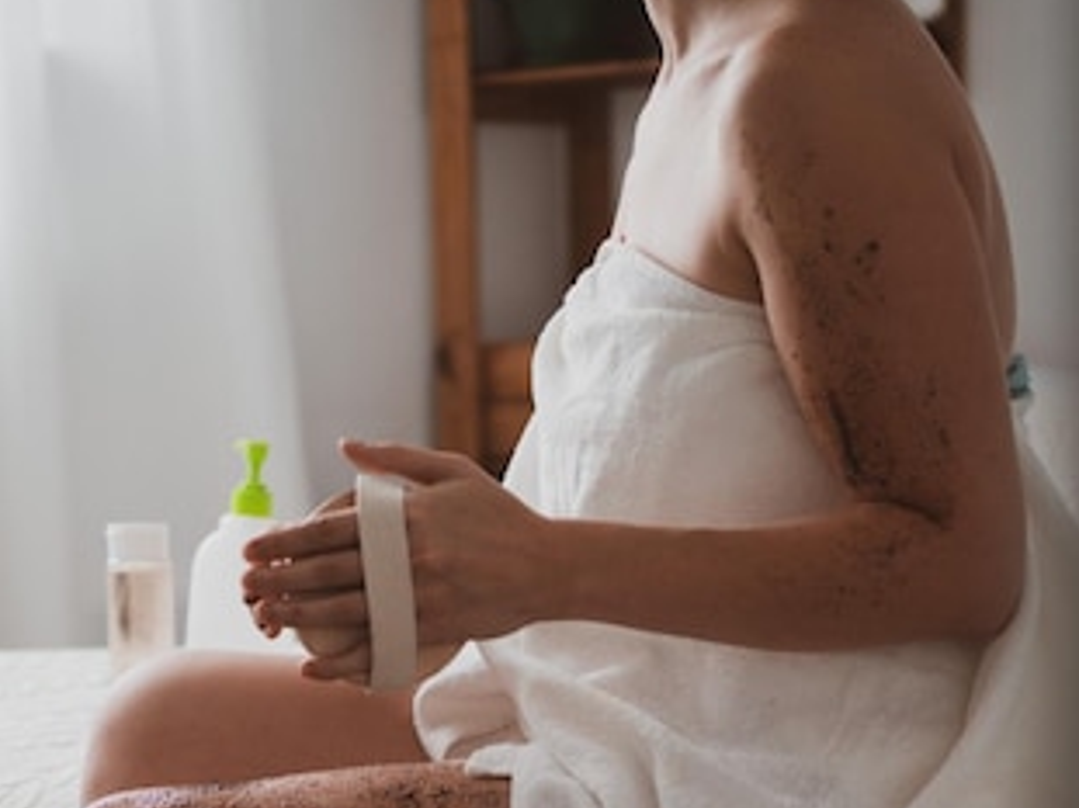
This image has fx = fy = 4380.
In camera coordinates, the white bottle @ <227, 566> has a depth of 3.3 m.
